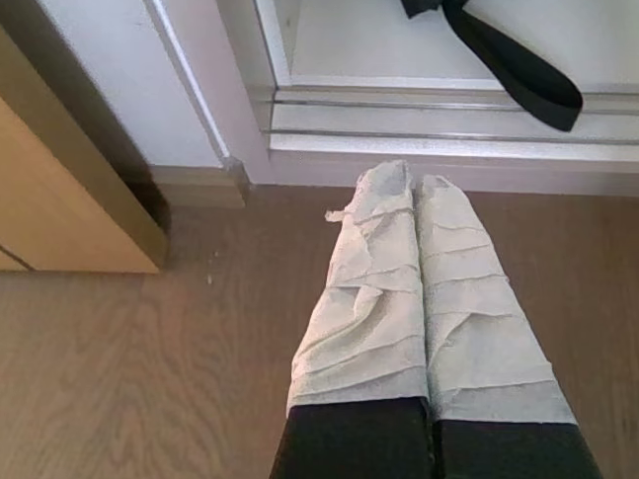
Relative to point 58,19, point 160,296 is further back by 22cm.
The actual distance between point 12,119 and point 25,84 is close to 3cm.
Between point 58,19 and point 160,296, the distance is 33cm.
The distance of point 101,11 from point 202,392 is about 40cm.
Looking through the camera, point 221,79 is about 62cm away.
